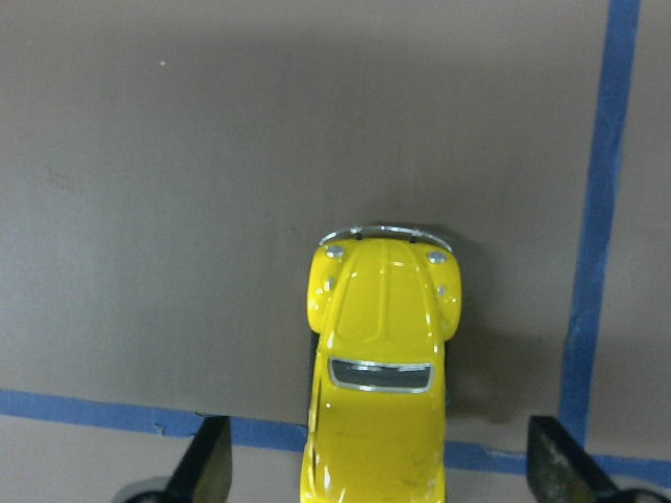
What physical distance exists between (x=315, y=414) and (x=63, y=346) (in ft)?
0.334

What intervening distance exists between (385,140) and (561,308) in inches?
3.27

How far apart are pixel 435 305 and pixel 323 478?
0.059m

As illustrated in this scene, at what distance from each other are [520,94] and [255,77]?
0.090 m

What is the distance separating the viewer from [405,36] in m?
0.163

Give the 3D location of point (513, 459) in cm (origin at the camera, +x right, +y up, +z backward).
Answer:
(6.1, -7.3, -17.0)

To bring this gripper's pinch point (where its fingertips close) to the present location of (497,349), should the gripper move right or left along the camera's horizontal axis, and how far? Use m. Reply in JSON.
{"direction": "right", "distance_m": 0.042}

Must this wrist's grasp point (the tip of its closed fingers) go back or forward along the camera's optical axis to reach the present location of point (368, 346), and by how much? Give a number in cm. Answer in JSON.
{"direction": "back", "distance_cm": 2.4}

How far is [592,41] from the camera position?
15.9 centimetres

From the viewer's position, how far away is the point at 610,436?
0.167m

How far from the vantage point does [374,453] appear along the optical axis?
134 millimetres

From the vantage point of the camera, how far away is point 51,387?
0.178m

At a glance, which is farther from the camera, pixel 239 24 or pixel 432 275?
pixel 239 24

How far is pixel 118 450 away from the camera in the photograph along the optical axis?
0.178 meters

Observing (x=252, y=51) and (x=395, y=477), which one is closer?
(x=395, y=477)

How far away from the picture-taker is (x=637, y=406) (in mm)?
166

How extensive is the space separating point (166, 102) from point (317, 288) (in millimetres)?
86

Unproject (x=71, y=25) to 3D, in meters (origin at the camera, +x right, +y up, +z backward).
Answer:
(-0.094, 0.079, -0.169)

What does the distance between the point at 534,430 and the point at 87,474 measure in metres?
0.158

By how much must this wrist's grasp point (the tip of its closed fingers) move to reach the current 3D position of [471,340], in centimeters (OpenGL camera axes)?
(3.3, 2.8, -0.7)

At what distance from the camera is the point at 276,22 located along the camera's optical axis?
16.5 cm

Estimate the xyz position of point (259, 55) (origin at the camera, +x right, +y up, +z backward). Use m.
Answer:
(-0.028, 0.067, -0.166)

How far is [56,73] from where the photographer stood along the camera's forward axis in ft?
0.560

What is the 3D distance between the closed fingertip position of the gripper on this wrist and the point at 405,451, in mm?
28
